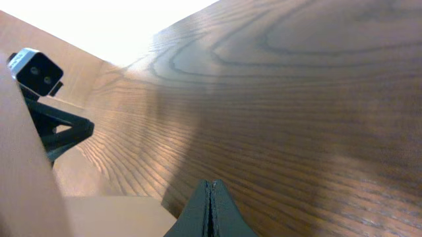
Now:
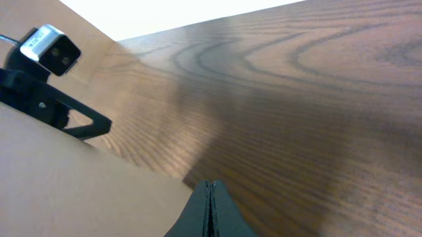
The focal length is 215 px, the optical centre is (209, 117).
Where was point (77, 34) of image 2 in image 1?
[67, 60]
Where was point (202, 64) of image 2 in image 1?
[176, 67]
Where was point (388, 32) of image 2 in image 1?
out of view
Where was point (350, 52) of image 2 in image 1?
[325, 19]
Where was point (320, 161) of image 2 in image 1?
[304, 163]
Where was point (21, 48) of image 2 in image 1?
moved
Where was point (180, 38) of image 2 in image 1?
[156, 45]
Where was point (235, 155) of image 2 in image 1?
[210, 165]
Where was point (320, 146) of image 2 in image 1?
[302, 143]
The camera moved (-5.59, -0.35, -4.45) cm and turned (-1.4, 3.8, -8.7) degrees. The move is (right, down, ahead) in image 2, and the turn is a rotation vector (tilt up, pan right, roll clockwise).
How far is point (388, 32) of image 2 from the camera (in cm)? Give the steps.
In image 1: out of view, so can't triangulate
Estimated depth ≈ 22.2 cm
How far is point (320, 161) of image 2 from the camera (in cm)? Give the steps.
In image 1: (304, 163)
Lens distortion: small
Without the rotation = (304, 163) rotated by (1.4, -3.8, 8.7) degrees = (280, 169)
Parallax in x = 280 − 320 = -40 px
Pixels from centre = 280 − 209 = 71 px
Depth = (focal length × move right − pixels from centre × move ahead) / parallax = (215 × (-5.59) − 71 × (-4.45)) / (-40) = (-1201.85 − (-315.95)) / (-40) = -885.9 / (-40) = 22.1 cm
